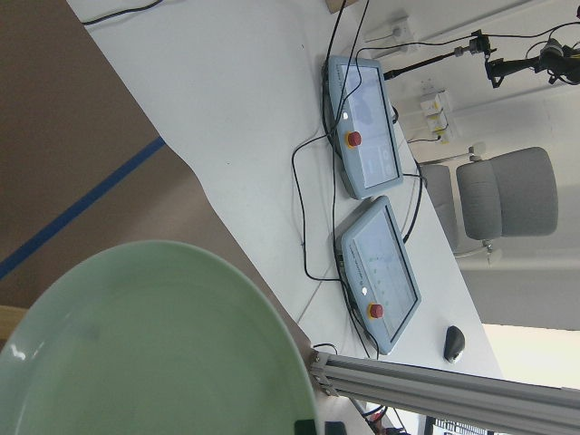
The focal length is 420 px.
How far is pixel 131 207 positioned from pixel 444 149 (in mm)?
2370

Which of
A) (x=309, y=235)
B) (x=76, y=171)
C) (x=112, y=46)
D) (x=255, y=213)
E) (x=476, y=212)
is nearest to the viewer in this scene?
(x=76, y=171)

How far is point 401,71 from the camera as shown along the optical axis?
3.768ft

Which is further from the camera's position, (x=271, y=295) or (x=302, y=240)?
(x=302, y=240)

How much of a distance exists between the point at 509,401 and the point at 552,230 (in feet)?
6.37

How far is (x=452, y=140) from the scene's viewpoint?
241.1 cm

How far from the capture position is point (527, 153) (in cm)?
202.2

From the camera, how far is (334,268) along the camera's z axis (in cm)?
84.8

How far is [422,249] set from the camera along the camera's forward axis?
115.2 cm

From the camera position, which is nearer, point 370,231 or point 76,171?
point 76,171

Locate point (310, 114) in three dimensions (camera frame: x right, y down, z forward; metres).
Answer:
(0.040, -0.206, 0.827)

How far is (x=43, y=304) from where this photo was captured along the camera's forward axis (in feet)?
0.66

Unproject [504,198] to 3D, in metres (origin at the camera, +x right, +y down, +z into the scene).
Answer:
(1.090, -0.104, 2.137)

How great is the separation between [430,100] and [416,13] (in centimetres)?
44.9

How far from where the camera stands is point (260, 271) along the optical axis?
695 mm

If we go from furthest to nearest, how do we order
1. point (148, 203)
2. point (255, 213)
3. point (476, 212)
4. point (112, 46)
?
point (476, 212) > point (255, 213) > point (112, 46) > point (148, 203)

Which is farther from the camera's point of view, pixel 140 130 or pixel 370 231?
pixel 370 231

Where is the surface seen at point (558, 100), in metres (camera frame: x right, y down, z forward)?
(1.302, -0.578, 2.030)

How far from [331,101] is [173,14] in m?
0.35

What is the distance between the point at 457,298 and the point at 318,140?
0.78 meters

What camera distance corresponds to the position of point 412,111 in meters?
2.42

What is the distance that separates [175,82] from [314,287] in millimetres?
435

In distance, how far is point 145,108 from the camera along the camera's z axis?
56.1cm
